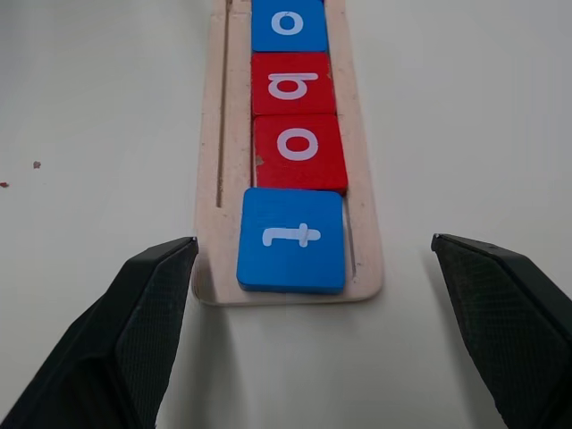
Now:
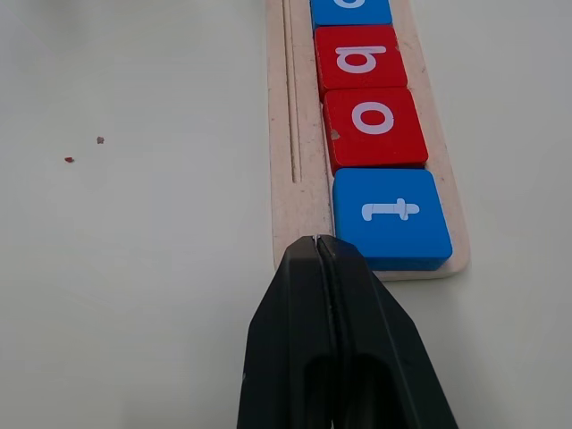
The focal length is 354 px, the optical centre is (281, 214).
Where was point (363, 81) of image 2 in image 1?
[292, 108]
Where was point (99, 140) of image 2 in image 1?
[35, 165]
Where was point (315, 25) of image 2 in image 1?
[253, 51]
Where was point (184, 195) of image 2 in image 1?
[116, 219]
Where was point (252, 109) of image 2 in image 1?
[188, 133]
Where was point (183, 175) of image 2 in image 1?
[116, 199]
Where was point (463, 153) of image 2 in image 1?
[391, 177]
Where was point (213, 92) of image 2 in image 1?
[151, 116]
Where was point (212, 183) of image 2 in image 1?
[143, 208]
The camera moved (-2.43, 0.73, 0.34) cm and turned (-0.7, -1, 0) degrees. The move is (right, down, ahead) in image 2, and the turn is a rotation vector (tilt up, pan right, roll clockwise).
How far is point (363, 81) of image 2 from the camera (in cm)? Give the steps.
Match in image 1: (292, 108)
Lens distortion: small
With the camera's turn undone = (292, 108) rotated by (0.7, 1, 0) degrees = (298, 103)
Disparity in x = 298 - 363 = -65 px
Pixels from centre = 298 - 281 = 17 px
Depth = (focal length · move right - pixels from centre · move ahead) / disparity = (354 · (-2.43) - 17 · 0.34) / (-65) = (-860.22 - 5.78) / (-65) = -866 / (-65) = 13.3 cm
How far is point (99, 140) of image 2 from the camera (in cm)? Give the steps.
Match in image 1: (35, 165)
Lens distortion: small
With the camera's turn undone = (35, 165) rotated by (0.7, 1, 0) degrees = (44, 161)
Disparity in x = 44 - 99 = -55 px
Pixels from centre = 44 - 281 = -237 px
Depth = (focal length · move right - pixels from centre · move ahead) / disparity = (354 · (-2.43) - (-237) · 0.34) / (-55) = (-860.22 - (-80.58)) / (-55) = -779.64 / (-55) = 14.2 cm
